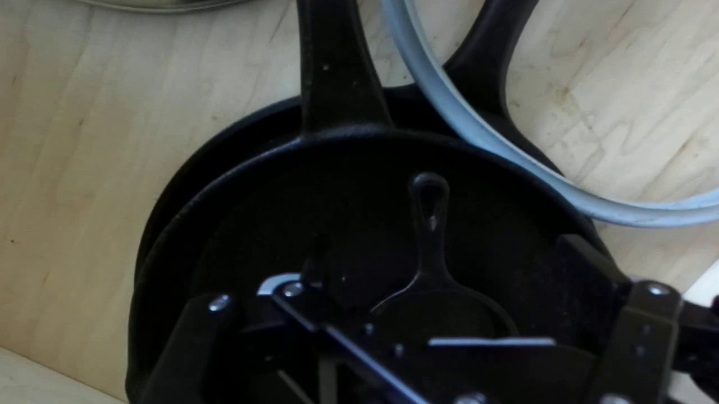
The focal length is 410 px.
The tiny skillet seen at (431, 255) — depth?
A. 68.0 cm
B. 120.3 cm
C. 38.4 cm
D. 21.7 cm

D

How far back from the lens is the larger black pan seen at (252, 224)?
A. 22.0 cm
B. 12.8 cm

A

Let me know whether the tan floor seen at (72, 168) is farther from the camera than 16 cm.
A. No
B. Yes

B

